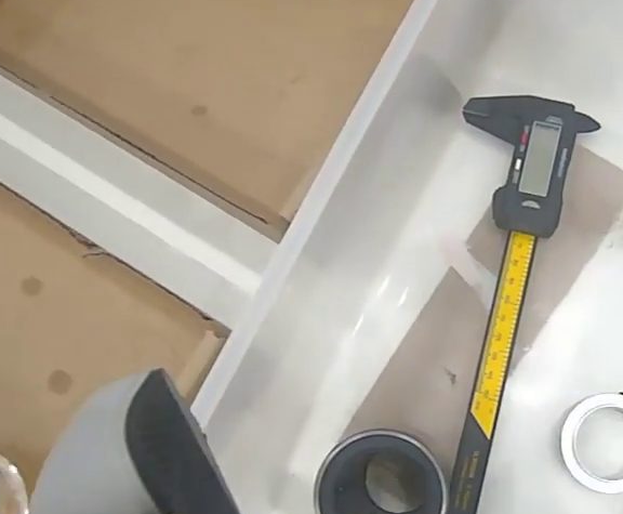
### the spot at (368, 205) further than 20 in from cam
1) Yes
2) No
2)

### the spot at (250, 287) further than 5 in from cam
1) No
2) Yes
2)

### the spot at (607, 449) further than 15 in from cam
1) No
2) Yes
1)

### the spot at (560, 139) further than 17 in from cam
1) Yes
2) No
2)

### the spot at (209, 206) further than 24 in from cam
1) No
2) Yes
1)

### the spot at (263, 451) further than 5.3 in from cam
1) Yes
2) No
1)

